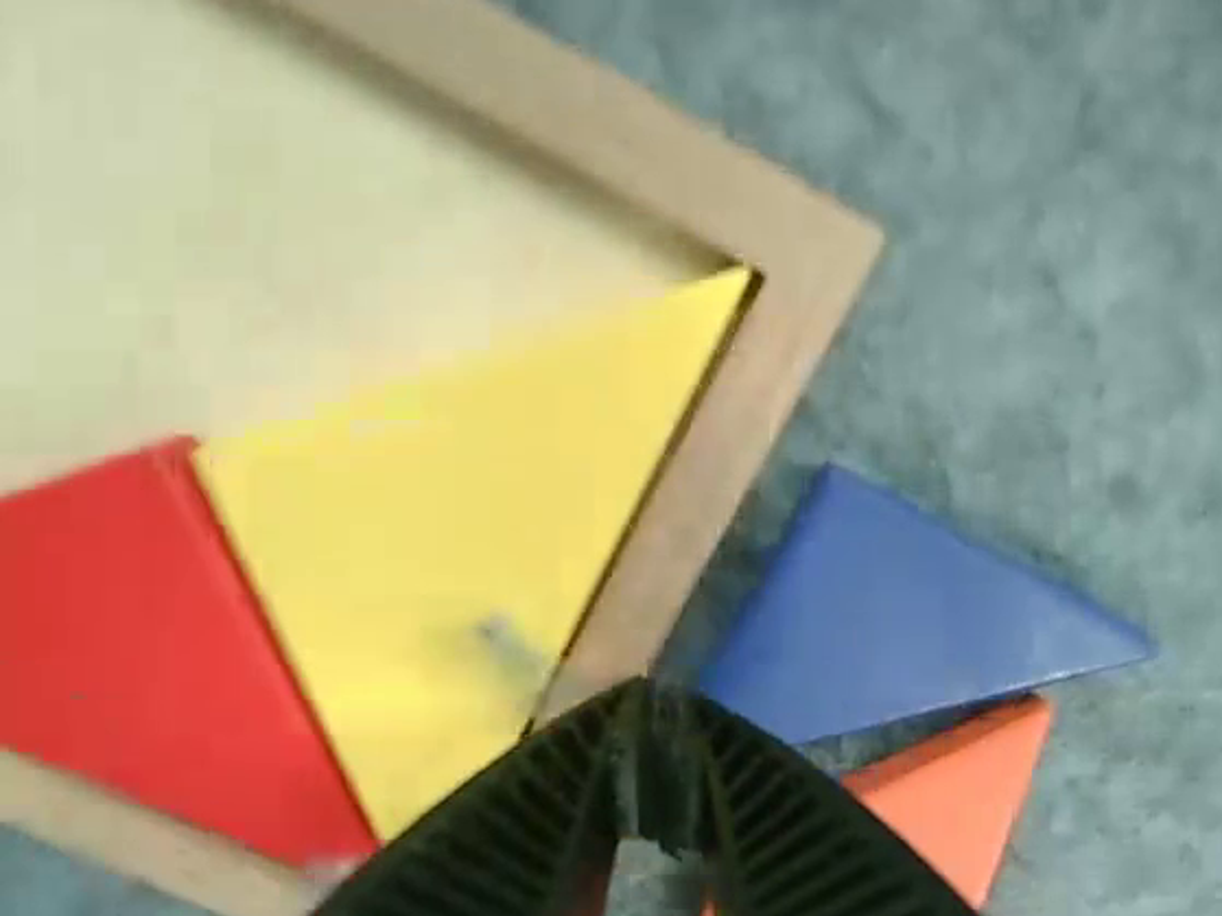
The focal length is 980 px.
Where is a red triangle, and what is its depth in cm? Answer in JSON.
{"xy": [147, 683], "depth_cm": 12.6}
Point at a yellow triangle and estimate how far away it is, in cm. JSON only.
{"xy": [449, 501], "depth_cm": 11.7}
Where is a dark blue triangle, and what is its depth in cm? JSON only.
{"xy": [882, 617], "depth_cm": 12.2}
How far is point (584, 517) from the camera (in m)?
0.12
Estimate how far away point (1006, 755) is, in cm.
12.5
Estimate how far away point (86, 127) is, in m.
0.11
